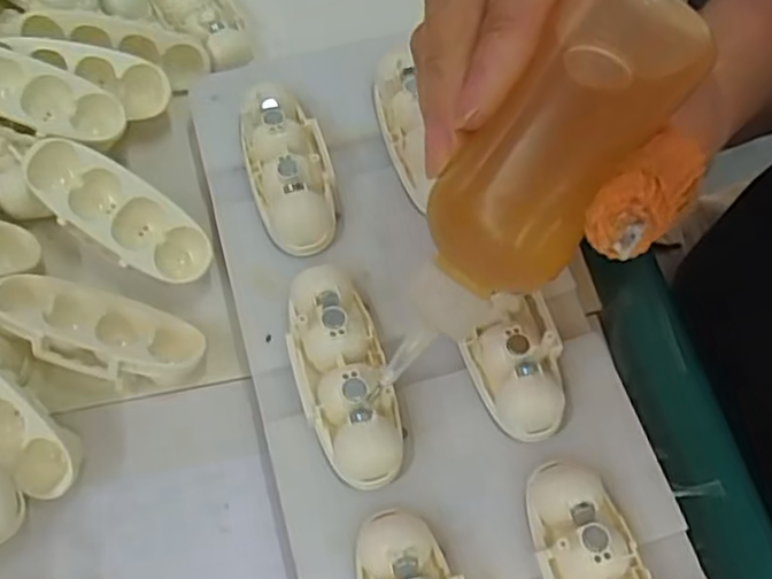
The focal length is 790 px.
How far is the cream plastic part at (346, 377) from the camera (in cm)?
21.6
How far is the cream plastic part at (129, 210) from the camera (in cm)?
24.7
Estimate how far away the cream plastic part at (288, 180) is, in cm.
24.8
